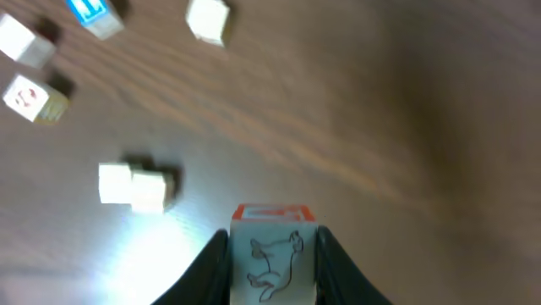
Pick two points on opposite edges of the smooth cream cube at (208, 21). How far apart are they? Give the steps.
Physical span ~ 3.8 cm
Edge pixels: (186, 18), (226, 24)
Span in pixels = sqrt((226 - 186)**2 + (24 - 18)**2) = 40 px
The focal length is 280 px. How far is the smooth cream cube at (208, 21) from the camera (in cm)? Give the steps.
Depth = focal length * physical span / span in pixels = 280 * 3.8 / 40 = 26.6 cm
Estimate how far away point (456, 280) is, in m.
0.299
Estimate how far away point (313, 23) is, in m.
0.296
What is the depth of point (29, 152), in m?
0.285
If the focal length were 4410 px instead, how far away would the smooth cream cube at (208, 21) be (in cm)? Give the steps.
Depth = focal length * physical span / span in pixels = 4410 * 3.8 / 40 = 418.9 cm
